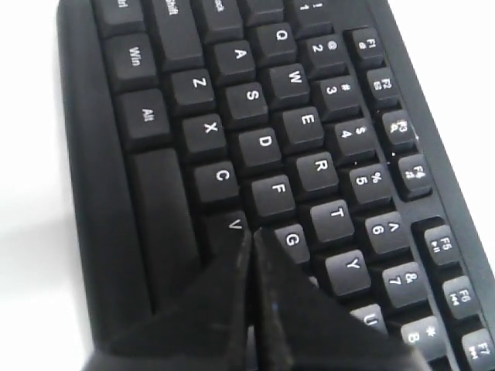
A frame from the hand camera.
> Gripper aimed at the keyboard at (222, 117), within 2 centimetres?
no
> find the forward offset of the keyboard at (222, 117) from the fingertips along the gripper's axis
Depth-wise, along the approach, the keyboard at (222, 117) lies in front of the fingers by 1.7 inches.
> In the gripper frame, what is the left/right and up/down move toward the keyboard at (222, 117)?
To center the keyboard at (222, 117) on the tool axis, the gripper moves 0.4 inches to the left and 1.6 inches up.
